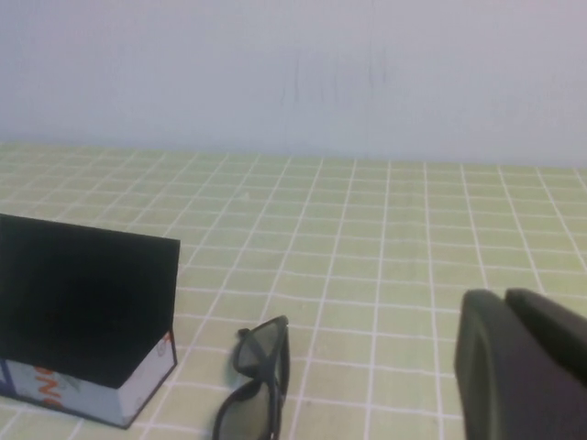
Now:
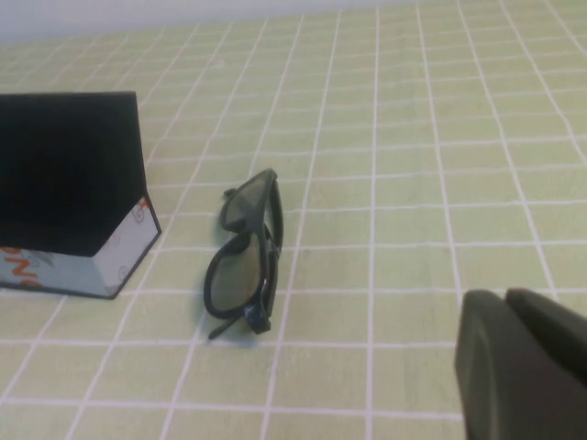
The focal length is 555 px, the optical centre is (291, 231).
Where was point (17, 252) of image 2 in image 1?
[49, 373]
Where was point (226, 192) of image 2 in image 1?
[240, 331]
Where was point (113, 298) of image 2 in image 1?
[126, 428]
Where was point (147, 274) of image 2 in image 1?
[160, 406]
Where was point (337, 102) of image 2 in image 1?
[346, 251]
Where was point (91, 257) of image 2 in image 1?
[116, 389]
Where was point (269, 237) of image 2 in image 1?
[277, 386]
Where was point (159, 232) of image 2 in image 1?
[175, 364]
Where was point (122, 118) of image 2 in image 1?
[163, 264]
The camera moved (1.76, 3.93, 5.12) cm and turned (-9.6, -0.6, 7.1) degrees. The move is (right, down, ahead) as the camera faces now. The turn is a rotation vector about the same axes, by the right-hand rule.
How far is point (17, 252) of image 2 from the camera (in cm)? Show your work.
Match in image 1: (49, 373)
Lens distortion: small
With the camera's turn undone = (49, 373) rotated by (9.6, 0.6, -7.1) degrees = (77, 304)
Parallax in x = 77 - 17 = 60 px
Pixels from centre = 77 - 291 = -214 px
Depth = (focal length × move right - pixels from centre × move ahead) / parallax = (555 × 1.76 - (-214) × 5.12) / 60 = (976.8 - (-1095.68)) / 60 = 2072.48 / 60 = 34.5 cm
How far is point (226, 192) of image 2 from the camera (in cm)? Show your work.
Match in image 1: (240, 331)
Lens distortion: small
With the camera's turn undone = (240, 331) rotated by (9.6, 0.6, -7.1) degrees = (253, 242)
Parallax in y = 242 - 192 = 50 px
Pixels from centre = 242 - 231 = 11 px
Depth = (focal length × move down - pixels from centre × move ahead) / parallax = (555 × 3.93 - 11 × 5.12) / 50 = (2181.15 - 56.32) / 50 = 2124.83 / 50 = 42.5 cm
